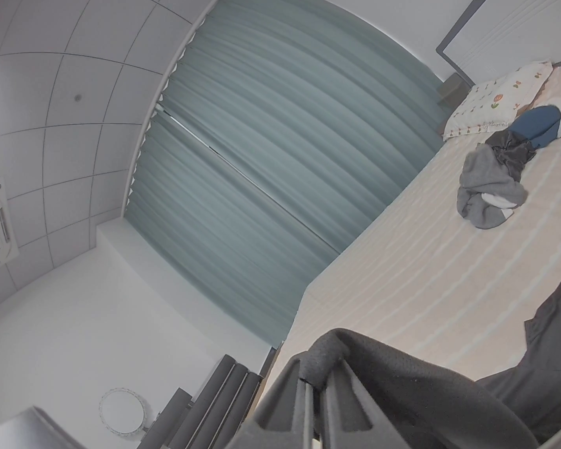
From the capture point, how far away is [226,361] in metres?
2.027

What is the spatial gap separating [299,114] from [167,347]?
2777 mm

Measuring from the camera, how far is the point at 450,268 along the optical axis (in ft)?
1.271

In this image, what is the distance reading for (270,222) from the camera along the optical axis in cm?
192.1

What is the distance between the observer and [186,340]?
7.196ft

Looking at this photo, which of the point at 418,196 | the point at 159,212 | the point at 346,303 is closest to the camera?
the point at 346,303

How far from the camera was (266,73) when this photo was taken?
61.21 inches

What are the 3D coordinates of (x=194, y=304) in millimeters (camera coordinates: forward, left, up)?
(2365, 1103, -975)

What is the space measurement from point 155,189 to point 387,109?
2539mm

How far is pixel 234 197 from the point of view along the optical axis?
6.463ft

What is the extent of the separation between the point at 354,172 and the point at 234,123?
3.770 feet

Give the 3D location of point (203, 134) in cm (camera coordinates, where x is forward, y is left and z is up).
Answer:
(189.6, 76.0, 87.8)

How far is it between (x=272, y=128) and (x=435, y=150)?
135.1 cm

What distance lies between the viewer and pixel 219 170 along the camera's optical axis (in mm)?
1940

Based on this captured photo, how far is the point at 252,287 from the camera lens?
2224mm

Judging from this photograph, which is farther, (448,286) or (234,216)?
(234,216)

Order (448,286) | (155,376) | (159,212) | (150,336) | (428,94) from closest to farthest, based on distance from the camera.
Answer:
(448,286), (428,94), (155,376), (150,336), (159,212)

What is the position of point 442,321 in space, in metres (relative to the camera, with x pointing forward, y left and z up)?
(0.310, -0.335, -0.197)

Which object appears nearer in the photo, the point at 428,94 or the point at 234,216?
the point at 428,94

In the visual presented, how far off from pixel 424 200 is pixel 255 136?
1.445 metres

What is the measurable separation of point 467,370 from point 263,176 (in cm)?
181.3

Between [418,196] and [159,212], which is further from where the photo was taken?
[159,212]

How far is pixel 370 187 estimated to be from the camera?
153.9cm
